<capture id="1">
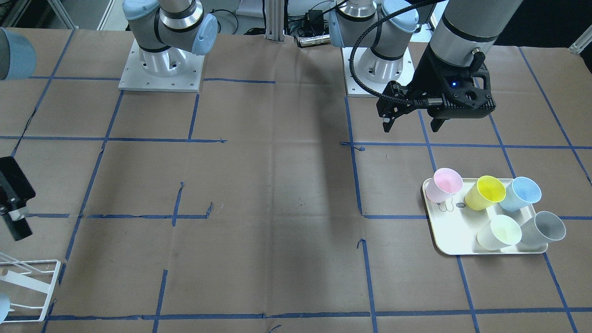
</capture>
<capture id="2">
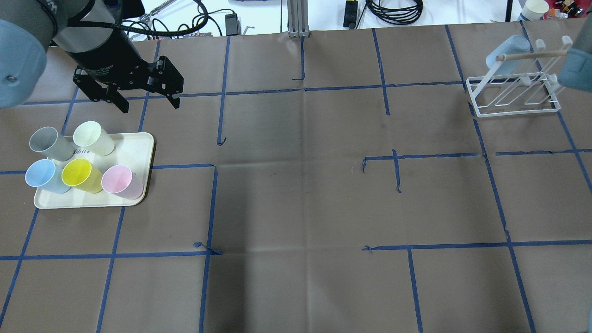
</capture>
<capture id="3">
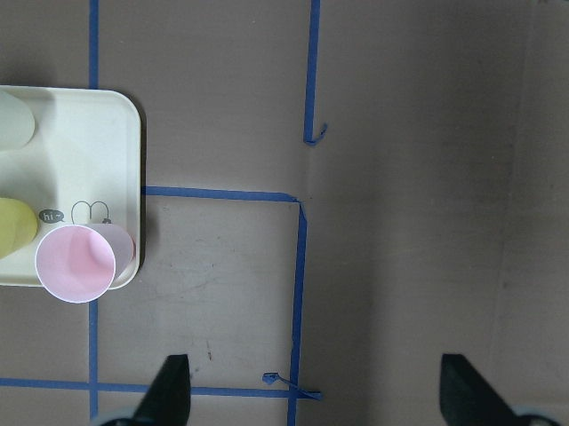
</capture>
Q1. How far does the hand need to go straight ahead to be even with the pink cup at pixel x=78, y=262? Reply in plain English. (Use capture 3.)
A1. Close to 28.5 centimeters.

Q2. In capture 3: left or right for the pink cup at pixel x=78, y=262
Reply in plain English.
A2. The answer is left.

